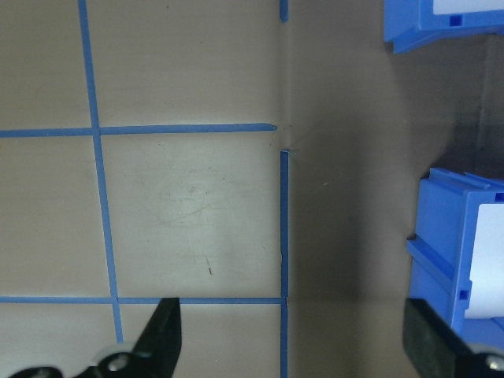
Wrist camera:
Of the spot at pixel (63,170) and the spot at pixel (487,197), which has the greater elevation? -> the spot at pixel (487,197)
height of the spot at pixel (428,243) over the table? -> 3.7 centimetres
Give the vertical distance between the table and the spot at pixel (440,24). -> 14.0 centimetres
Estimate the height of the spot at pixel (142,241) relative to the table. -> 0.0 centimetres
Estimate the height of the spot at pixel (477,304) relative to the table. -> 1.8 centimetres
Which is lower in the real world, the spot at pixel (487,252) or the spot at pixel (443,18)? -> the spot at pixel (487,252)
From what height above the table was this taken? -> 46.3 centimetres
